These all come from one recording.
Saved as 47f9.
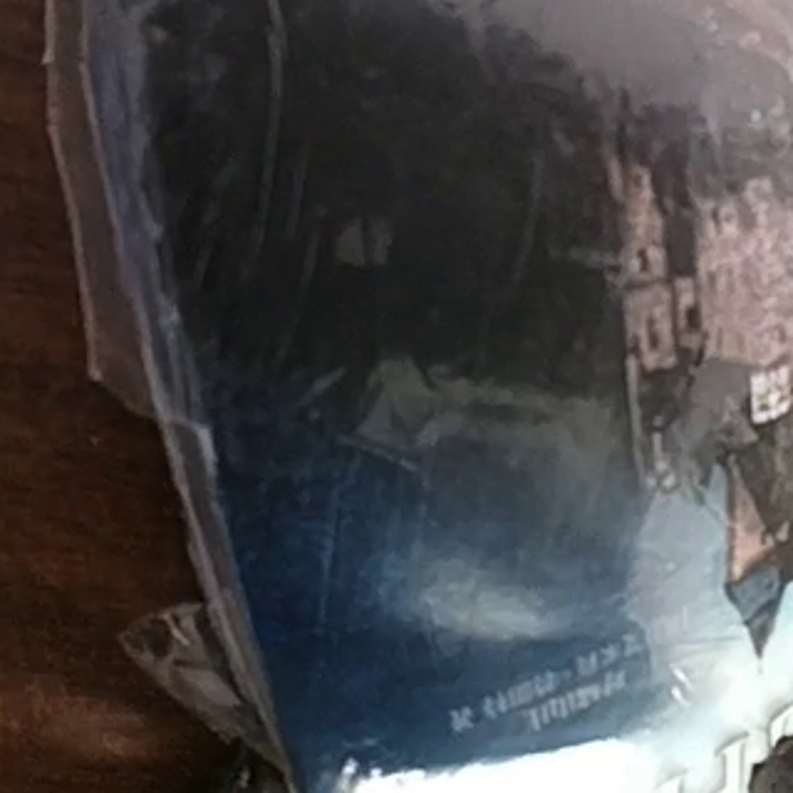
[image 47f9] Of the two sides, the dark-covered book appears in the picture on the right.
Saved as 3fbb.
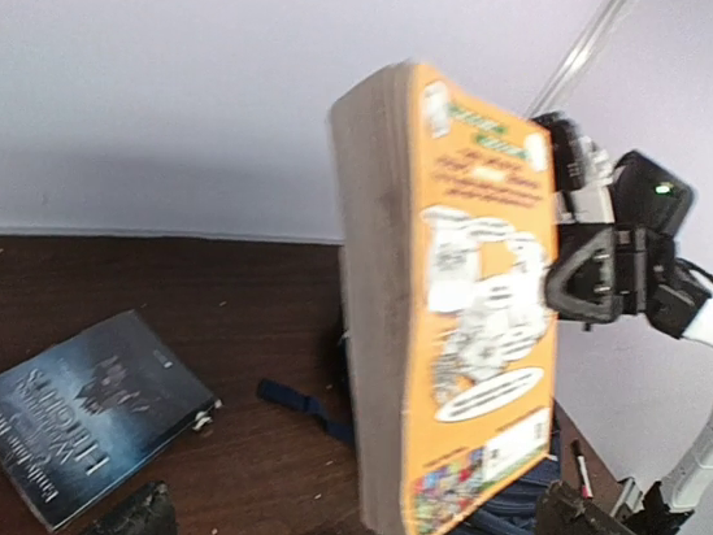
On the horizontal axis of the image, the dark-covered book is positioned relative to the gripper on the left.
